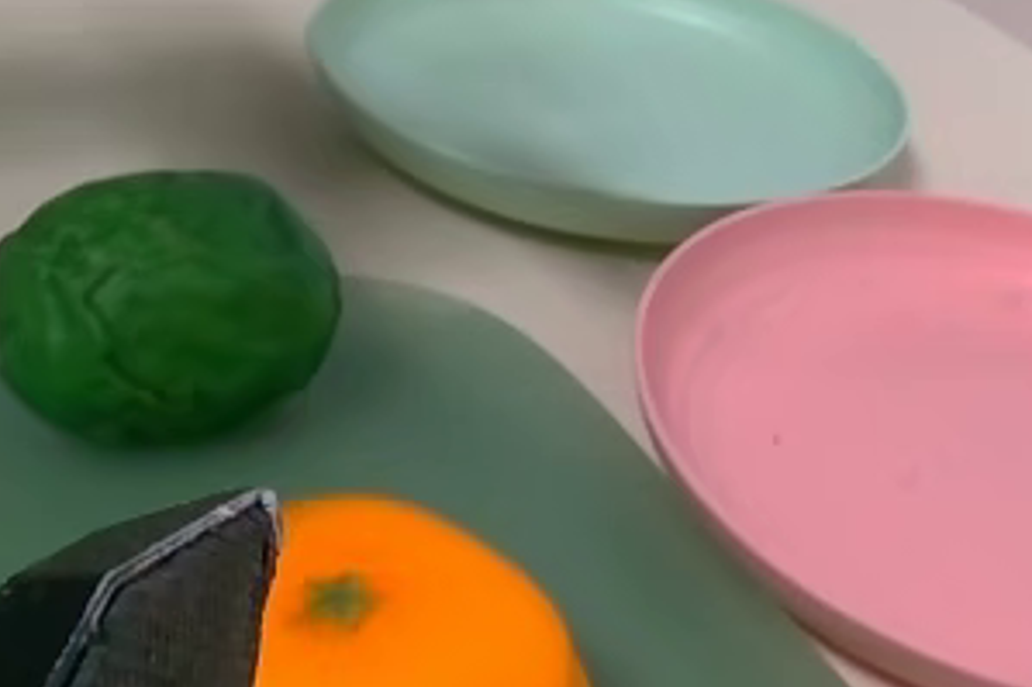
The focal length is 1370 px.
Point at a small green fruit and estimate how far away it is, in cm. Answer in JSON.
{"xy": [163, 305], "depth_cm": 26.4}
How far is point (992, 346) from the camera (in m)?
0.384
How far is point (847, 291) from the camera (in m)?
0.388
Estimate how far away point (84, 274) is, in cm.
26.1
